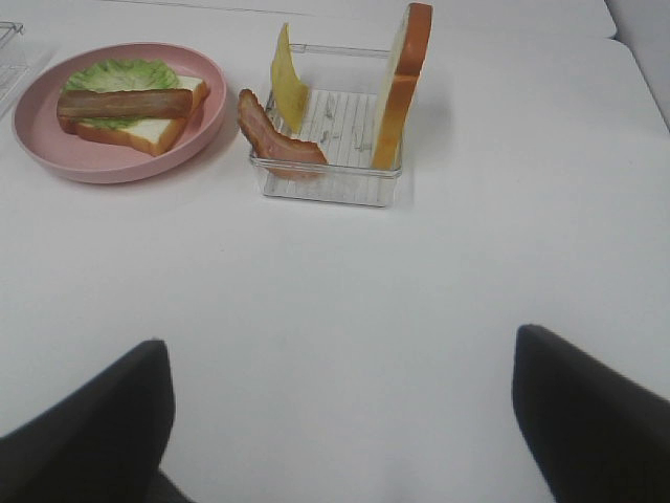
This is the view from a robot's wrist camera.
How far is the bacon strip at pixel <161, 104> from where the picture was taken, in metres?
around 0.519 metres

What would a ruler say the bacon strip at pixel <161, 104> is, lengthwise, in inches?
around 5.0 inches

